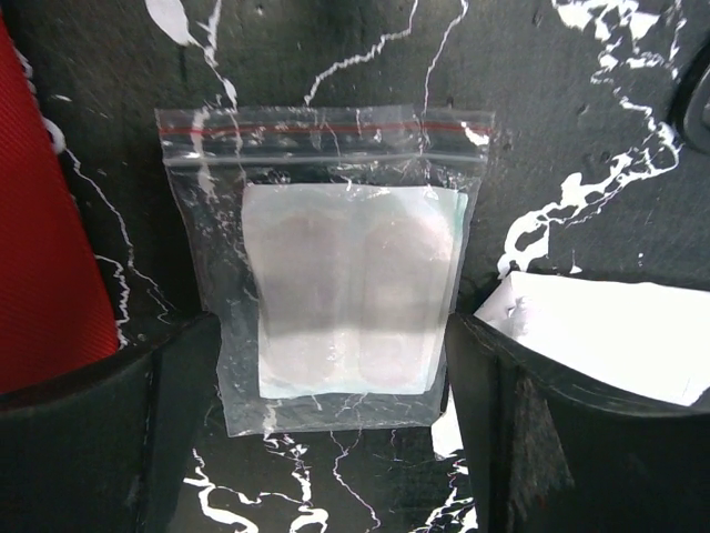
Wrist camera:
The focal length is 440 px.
I need the distance from the fingertips to the medicine kit @ (44, 222). Round it.
~0.09 metres
